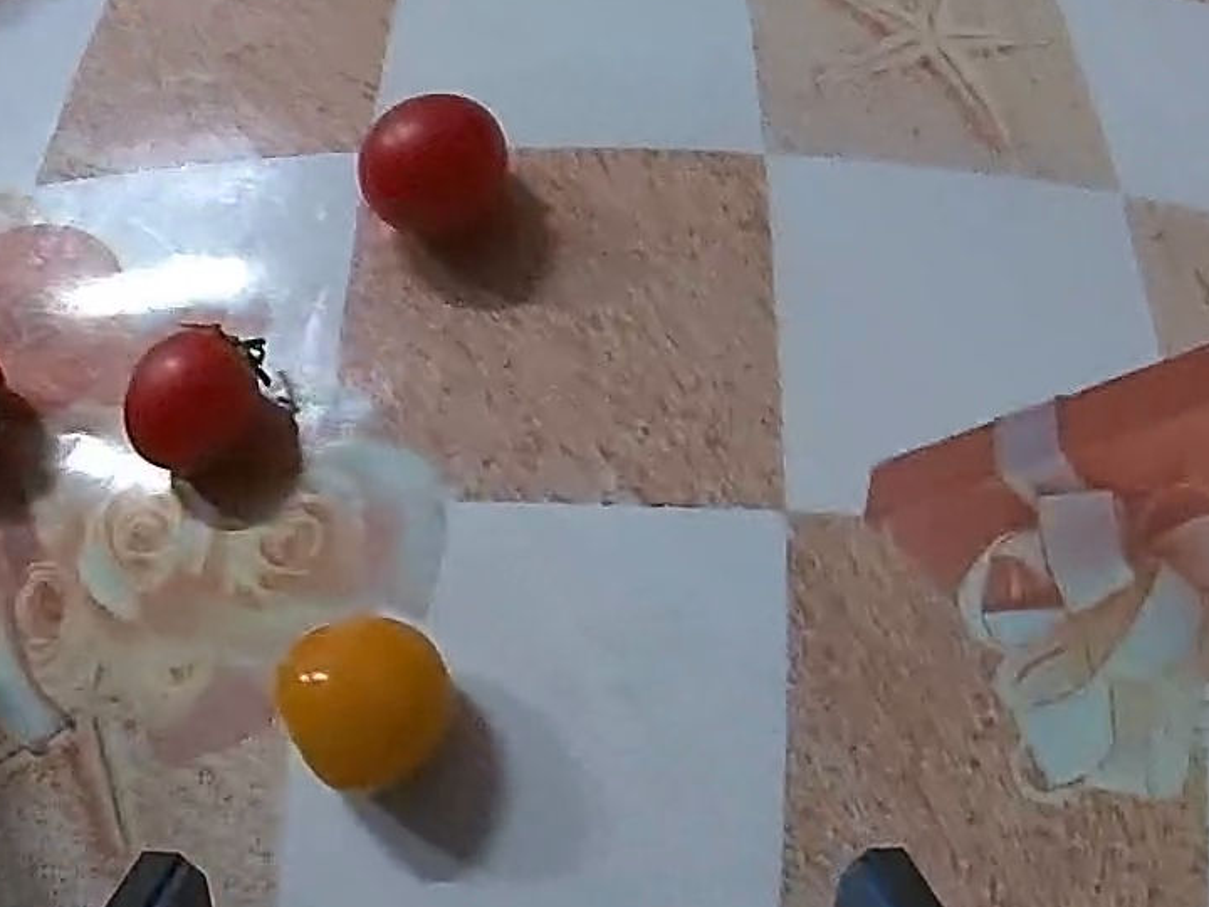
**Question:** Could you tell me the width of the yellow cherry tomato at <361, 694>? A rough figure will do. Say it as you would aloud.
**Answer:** two centimetres

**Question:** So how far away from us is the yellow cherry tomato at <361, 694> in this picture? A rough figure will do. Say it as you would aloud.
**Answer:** twelve centimetres

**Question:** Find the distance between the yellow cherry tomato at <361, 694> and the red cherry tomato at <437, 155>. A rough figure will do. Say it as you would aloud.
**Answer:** eight centimetres

